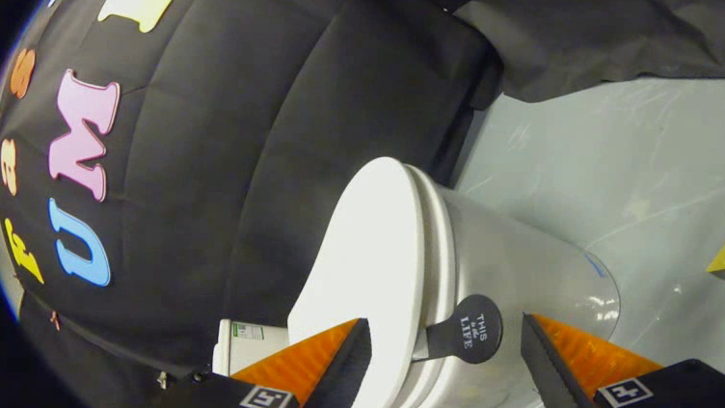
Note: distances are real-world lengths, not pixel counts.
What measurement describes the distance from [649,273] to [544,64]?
2.007ft

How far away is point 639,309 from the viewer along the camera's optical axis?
0.350 m

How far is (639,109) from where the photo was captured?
0.419 meters

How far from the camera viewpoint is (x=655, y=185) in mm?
377

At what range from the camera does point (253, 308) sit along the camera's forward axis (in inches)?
37.04

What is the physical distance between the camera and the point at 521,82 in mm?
732

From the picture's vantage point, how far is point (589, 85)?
54.9 centimetres

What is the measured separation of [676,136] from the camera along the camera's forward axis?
1.122 feet

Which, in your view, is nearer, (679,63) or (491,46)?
(679,63)

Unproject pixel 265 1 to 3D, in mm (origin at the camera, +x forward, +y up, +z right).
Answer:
(559, 511, -264)

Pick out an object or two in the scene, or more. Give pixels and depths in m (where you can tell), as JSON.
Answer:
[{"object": "floor", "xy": [690, 160], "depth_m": 0.311}, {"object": "toilet lid", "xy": [365, 266]}, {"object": "black cloth wall", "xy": [284, 113], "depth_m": 0.693}, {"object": "white box", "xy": [247, 342], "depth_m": 0.523}]

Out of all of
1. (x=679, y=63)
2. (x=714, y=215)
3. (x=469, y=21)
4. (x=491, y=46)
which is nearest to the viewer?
(x=714, y=215)

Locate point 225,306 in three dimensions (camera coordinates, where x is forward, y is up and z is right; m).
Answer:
(0.917, -0.372, -0.469)

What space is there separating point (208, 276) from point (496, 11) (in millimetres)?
1121

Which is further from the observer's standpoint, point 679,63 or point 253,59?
point 253,59

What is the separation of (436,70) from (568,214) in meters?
0.513

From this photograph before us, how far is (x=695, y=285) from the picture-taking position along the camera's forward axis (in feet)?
0.865

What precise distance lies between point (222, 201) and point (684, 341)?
102.0cm
